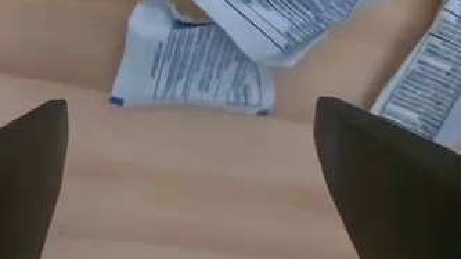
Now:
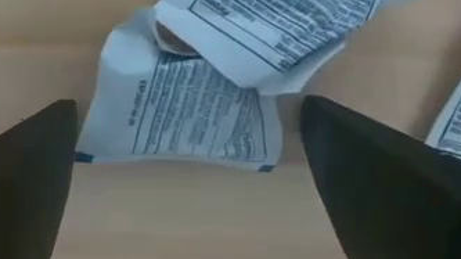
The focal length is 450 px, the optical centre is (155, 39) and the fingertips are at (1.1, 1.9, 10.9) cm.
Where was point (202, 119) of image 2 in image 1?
[208, 72]
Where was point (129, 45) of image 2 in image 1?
[151, 13]
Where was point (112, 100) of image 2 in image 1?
[137, 57]
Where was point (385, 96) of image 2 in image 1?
[346, 71]
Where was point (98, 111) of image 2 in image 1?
[127, 66]
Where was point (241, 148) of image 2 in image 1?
[240, 96]
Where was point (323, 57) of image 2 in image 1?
[312, 41]
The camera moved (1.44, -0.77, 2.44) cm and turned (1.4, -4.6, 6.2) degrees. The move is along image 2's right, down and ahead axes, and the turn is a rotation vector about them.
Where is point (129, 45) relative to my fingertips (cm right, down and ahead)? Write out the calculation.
Same point in image 1: (151, 13)
Lens distortion: small
Without the rotation = (151, 13) rotated by (-1.4, 4.6, -6.2) degrees = (185, 23)
Parallax in x = 185 - 129 = 56 px
Pixels from centre = 185 - 155 = 30 px
Depth = (focal length × move right - pixels from centre × move ahead) / parallax = (450 × 1.44 - 30 × 2.44) / 56 = (648 - 73.2) / 56 = 574.8 / 56 = 10.3 cm
Right of the camera = (x - centre x) × depth / focal length = (129 - 155) × 10.3 / 450 = -0.6 cm
Down from the camera = (y - centre y) × depth / focal length = (45 - 39) × 10.3 / 450 = 0.1 cm
From the fingertips = (right, down, depth) - fingertips = (-0.6, 0.1, 10.3) - (1.1, 1.9, 10.9) = (-1.7, -1.8, -0.6) cm
If I closed now, would that point be between the fingertips? no
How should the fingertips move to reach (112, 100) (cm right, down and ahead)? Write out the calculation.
Same point in image 1: (137, 57)
Lens distortion: small
Without the rotation = (137, 57) rotated by (-1.4, 4.6, -6.2) degrees = (176, 68)
Parallax in x = 176 - 112 = 64 px
Pixels from centre = 176 - 155 = 21 px
Depth = (focal length × move right - pixels from centre × move ahead) / parallax = (450 × 1.44 - 21 × 2.44) / 64 = (648 - 51.24) / 64 = 596.76 / 64 = 9.3 cm
Right of the camera = (x - centre x) × depth / focal length = (112 - 155) × 9.3 / 450 = -0.9 cm
Down from the camera = (y - centre y) × depth / focal length = (100 - 39) × 9.3 / 450 = 1.3 cm
From the fingertips = (right, down, depth) - fingertips = (-0.9, 1.3, 9.3) - (1.1, 1.9, 10.9) = (-2.0, -0.6, -1.6) cm
If I closed now, would that point be between the fingertips? maybe
